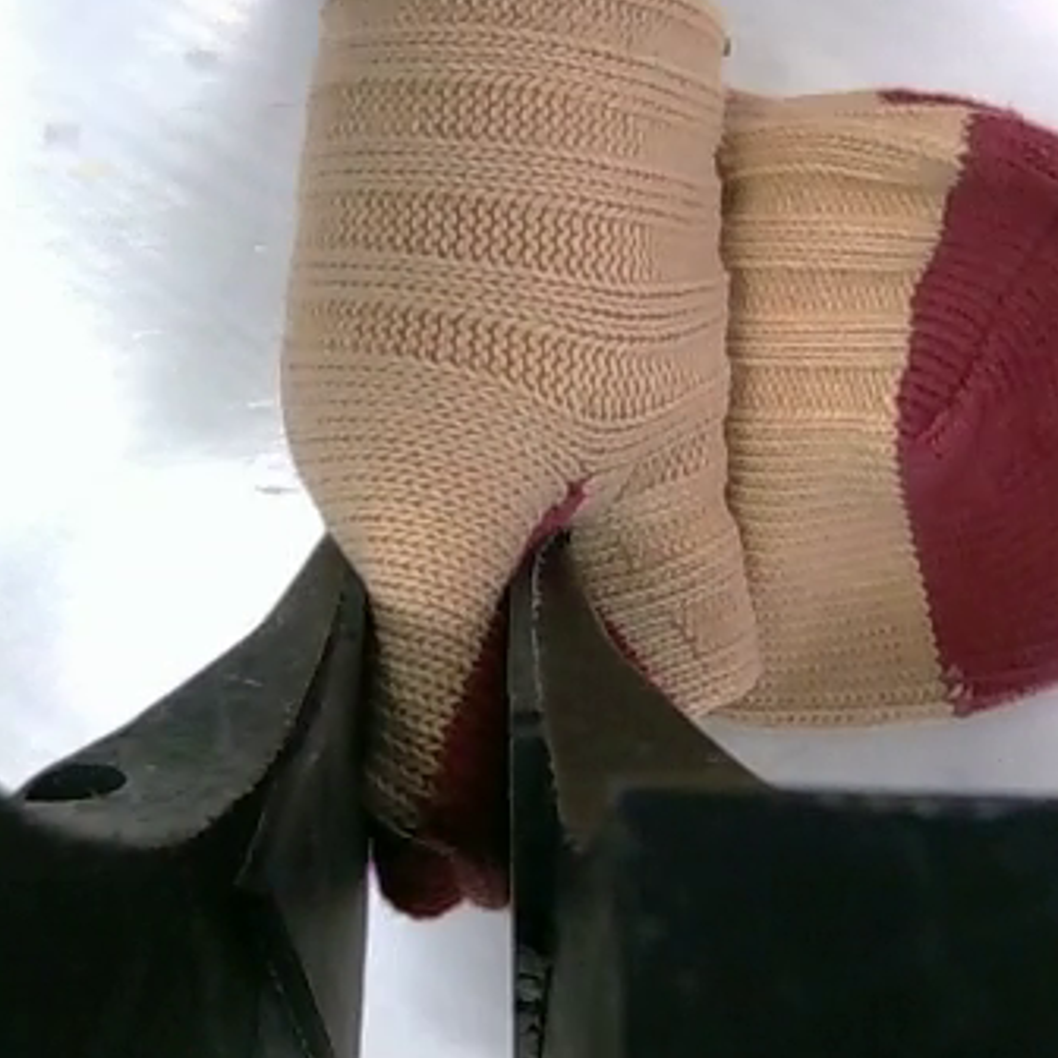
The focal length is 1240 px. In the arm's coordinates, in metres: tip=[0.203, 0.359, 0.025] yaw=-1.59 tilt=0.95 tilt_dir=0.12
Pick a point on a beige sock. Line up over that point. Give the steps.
Beige sock: at (508, 297)
Where the gripper would land: (481, 549)
Error right in the image ≈ 0.013 m
Error up in the image ≈ 0.026 m
Image right, in the arm's axes = (cos(yaw), sin(yaw)) = (cos(-1.59), sin(-1.59)) = (-0.019, -1.000)
Image up, in the arm's axes = (-sin(yaw), cos(yaw)) = (1.000, -0.019)
Move = error right · image right + error up · image up = 0.013 · (-0.019, -1.000) + 0.026 · (1.000, -0.019) = (0.026, -0.013) m
New position = tip + move = (0.203, 0.359) + (0.026, -0.013) = (0.229, 0.346) m
Distance to move = √(0.026² + (-0.013)²) = 0.029 m
Already lined up (within 0.02 m)? 0.029 ≥ 0.02, so no
